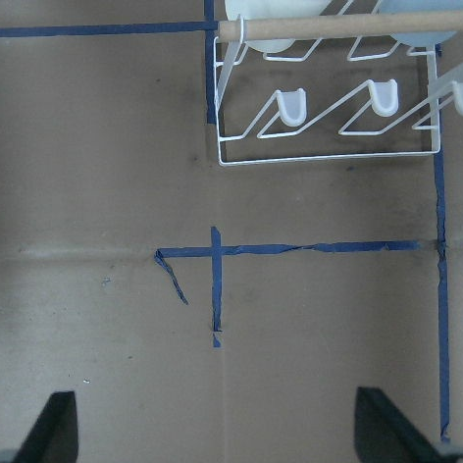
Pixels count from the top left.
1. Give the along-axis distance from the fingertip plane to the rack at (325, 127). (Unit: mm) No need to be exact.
Approx. 338 mm
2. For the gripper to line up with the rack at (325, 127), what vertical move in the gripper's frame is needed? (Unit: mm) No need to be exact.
136 mm up
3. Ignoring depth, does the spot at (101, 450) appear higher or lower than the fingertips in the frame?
Lower
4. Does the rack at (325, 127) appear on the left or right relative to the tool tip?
Right
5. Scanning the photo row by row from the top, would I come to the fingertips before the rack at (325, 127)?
No
